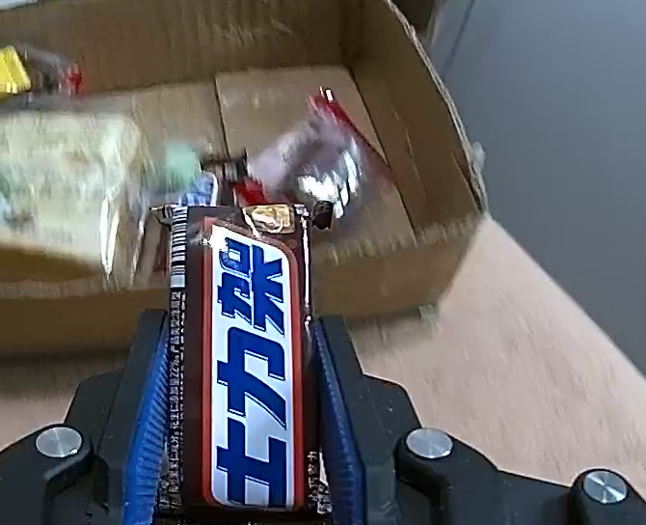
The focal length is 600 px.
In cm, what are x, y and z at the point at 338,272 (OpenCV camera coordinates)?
(0.5, 0.3, 19.8)

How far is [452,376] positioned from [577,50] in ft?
1.736

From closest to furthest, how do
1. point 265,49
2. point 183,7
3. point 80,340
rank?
point 80,340 < point 183,7 < point 265,49

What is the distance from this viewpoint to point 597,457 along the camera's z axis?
0.224 m

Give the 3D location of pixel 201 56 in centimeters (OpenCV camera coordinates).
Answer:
(-6.4, -11.1, 30.4)

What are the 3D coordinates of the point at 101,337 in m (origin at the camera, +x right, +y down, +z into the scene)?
(-0.080, 0.029, 0.208)

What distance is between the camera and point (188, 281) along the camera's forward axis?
0.110m

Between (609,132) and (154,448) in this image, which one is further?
(609,132)

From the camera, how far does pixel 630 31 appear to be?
54.5cm

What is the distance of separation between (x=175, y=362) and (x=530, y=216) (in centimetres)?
76.9

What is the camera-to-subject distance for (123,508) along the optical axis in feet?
0.234

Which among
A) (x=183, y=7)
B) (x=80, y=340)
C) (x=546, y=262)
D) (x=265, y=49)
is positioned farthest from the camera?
(x=546, y=262)

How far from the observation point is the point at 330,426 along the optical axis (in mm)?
97

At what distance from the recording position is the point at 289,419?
105mm

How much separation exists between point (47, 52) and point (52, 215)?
9.5 centimetres

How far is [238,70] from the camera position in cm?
31.6

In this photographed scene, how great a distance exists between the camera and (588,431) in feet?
0.758

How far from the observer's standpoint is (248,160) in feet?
0.888

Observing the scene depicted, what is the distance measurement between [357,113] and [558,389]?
6.81 inches

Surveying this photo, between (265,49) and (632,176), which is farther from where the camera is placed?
(632,176)

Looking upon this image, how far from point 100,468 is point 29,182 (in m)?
0.179

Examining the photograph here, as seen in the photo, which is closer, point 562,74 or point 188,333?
point 188,333
